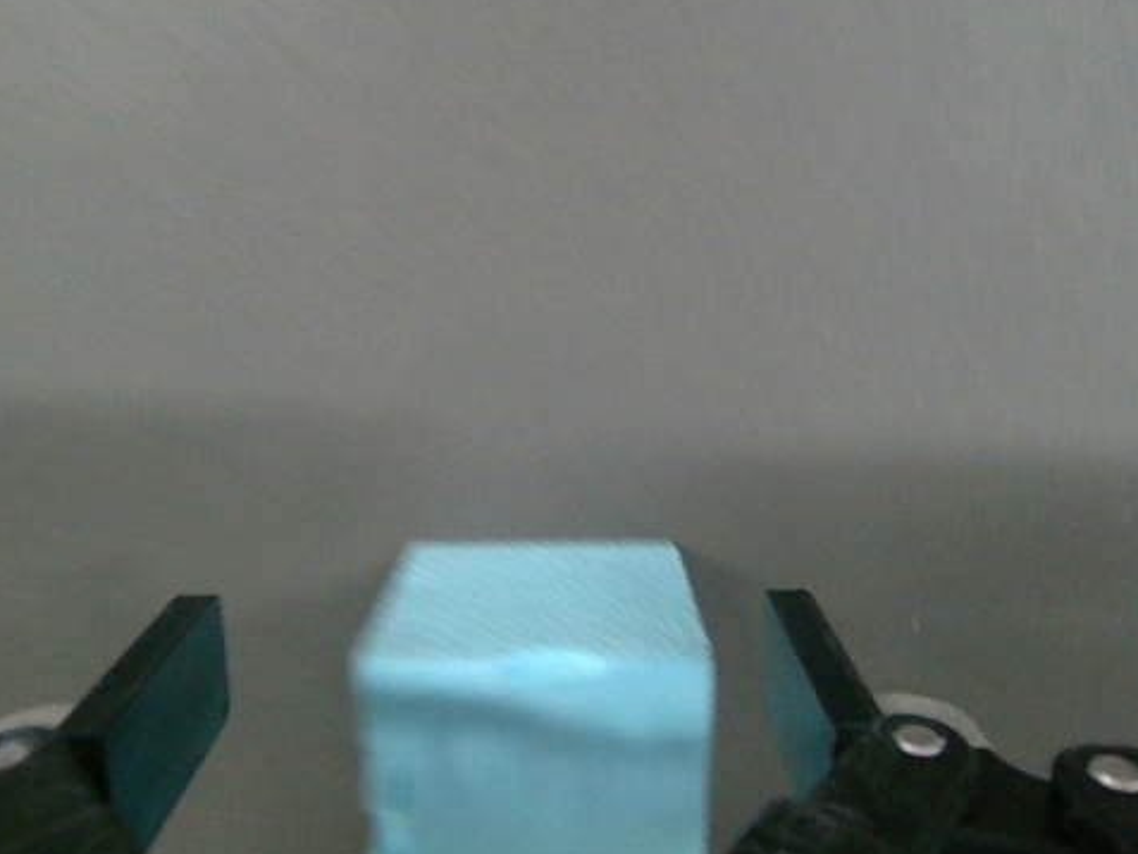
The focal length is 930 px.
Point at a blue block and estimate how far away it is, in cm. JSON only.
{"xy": [537, 700], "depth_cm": 14.6}
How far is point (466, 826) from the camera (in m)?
0.149
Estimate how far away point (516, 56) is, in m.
0.185
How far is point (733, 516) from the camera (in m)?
0.191
